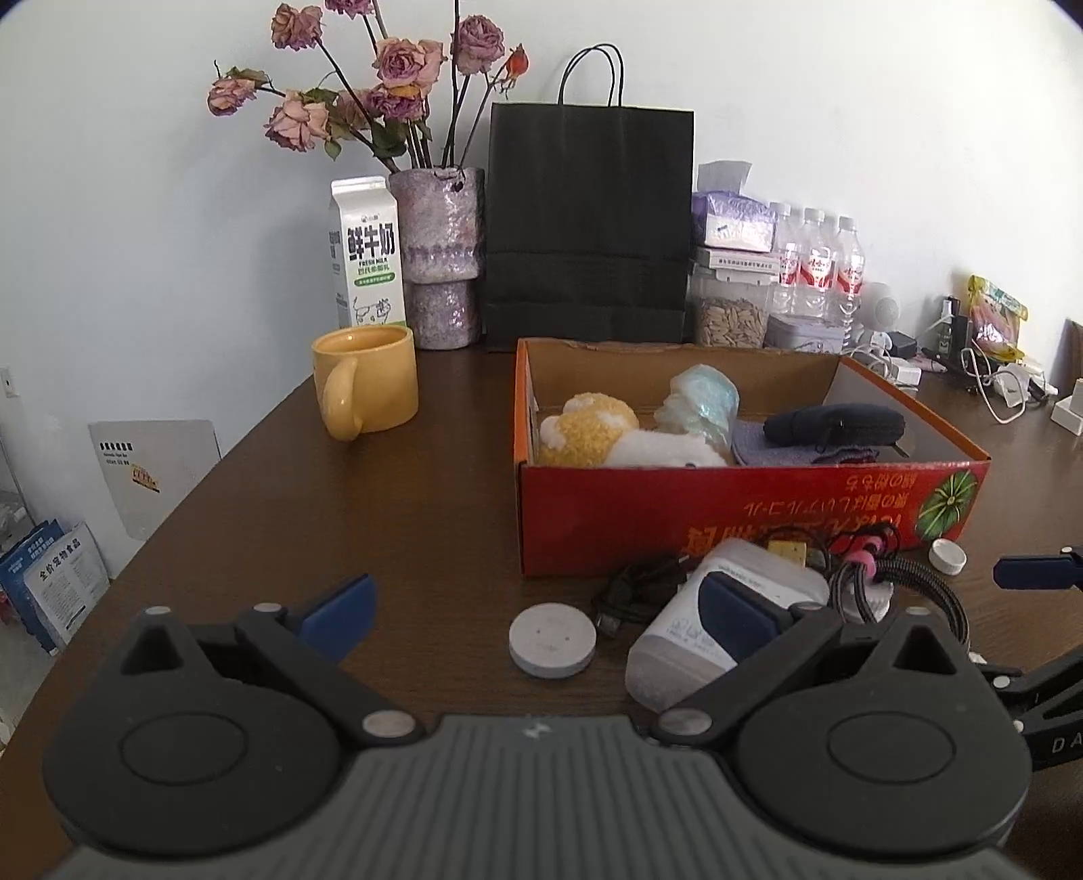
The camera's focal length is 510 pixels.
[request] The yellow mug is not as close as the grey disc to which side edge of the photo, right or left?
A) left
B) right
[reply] B)
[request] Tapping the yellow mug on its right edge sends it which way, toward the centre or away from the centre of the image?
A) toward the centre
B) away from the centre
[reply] B)
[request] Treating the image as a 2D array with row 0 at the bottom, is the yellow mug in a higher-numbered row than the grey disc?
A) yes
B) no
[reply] A)
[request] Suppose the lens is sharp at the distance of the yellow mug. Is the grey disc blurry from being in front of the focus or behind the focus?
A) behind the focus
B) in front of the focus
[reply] B)
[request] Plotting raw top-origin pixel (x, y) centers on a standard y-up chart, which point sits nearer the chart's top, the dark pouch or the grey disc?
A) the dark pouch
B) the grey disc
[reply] B)
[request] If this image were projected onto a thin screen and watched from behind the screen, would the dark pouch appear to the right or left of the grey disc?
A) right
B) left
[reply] B)
